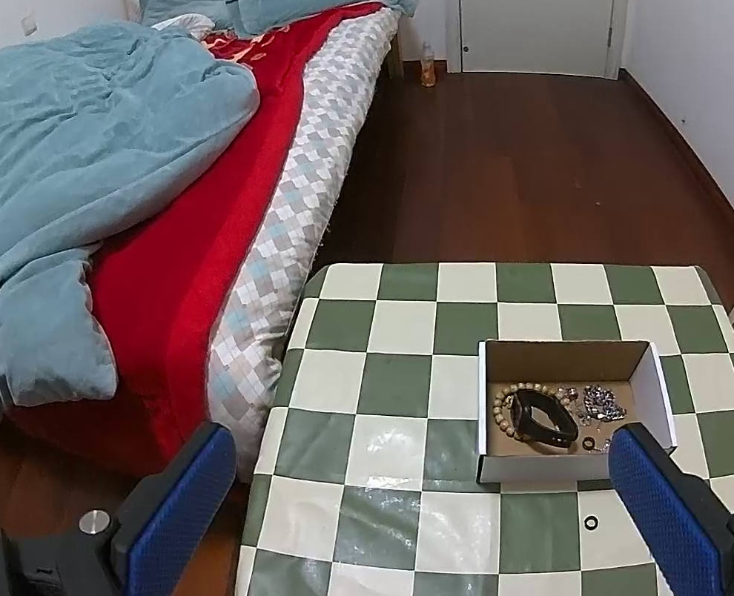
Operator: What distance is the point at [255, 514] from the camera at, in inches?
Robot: 16.5
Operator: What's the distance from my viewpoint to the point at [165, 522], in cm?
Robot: 7.9
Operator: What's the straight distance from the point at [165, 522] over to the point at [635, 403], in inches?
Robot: 19.1
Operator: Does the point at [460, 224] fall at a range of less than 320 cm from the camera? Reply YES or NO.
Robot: YES
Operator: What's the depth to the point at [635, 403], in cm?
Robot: 42.6
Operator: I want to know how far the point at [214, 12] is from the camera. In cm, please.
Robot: 176.2
